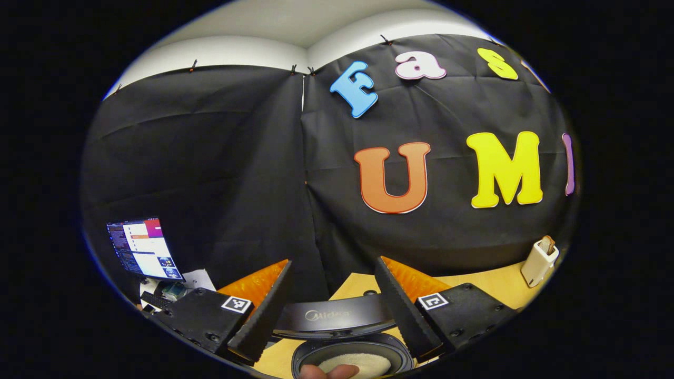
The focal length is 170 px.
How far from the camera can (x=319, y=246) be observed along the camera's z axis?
0.84 m

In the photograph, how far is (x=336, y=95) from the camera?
2.311ft

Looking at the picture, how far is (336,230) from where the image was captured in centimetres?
75.9

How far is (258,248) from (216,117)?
2.401ft

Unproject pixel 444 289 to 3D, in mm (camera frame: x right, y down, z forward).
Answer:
(71, 73, 73)

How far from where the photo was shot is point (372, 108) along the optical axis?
612mm

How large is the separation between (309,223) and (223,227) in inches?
17.17

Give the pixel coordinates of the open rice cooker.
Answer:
(337, 337)

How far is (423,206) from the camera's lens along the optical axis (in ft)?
1.77

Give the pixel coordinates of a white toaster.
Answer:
(539,255)

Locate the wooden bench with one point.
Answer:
(489,287)

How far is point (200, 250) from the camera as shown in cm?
56.8

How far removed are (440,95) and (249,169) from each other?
86.4 centimetres

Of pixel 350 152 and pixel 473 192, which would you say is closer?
pixel 473 192

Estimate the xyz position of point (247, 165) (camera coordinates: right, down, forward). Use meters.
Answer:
(-0.402, -0.131, 0.679)

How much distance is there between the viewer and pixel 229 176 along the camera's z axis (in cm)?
63.2

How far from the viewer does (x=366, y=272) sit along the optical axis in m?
0.70

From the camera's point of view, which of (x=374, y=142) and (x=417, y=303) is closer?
(x=417, y=303)

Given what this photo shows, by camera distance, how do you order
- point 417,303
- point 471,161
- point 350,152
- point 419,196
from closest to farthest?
point 417,303 < point 471,161 < point 419,196 < point 350,152

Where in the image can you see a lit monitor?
[143,249]

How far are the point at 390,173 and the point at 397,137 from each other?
16.3cm
